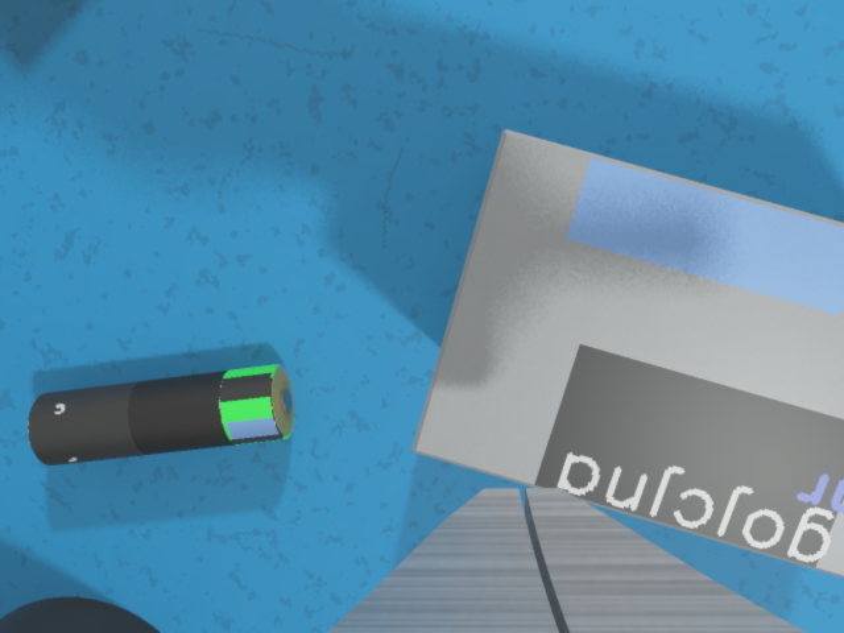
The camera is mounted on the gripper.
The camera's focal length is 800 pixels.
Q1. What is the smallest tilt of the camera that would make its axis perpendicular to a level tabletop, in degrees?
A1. 12 deg.

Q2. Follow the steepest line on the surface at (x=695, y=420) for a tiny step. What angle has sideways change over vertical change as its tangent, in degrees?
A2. 90 deg.

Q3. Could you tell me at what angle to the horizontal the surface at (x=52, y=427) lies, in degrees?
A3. 16 deg.

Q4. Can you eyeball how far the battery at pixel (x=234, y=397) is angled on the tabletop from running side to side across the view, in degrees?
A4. 8 deg.

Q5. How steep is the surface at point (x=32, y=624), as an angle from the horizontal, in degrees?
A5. 87 deg.

